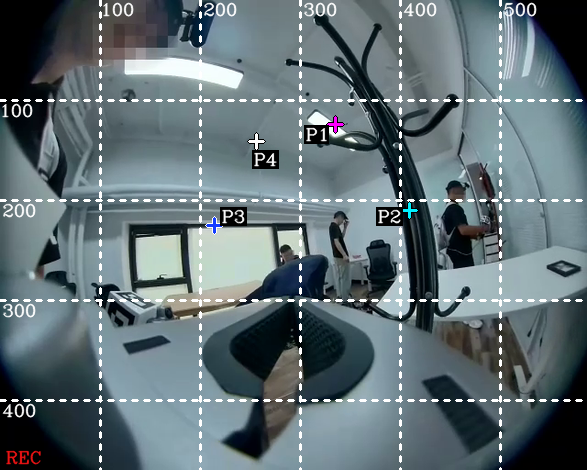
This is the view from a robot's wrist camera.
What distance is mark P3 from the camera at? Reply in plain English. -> From the lens, mark P3 is about 2.34 meters away.
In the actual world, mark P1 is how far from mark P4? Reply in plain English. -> Mark P4 lies at a distance from mark P1 of about 1.53 meters.
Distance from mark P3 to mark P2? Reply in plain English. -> The real-world distance between mark P2 and mark P3 is approximately 2.72 meters.
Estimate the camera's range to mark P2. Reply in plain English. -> The estimated depth of mark P2 from the camera is 0.18 meters.
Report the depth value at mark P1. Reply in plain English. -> Mark P1 is at a depth of 1.76 meters.
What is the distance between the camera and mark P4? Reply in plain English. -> Mark P4 sits 2.42 meters from the camera.
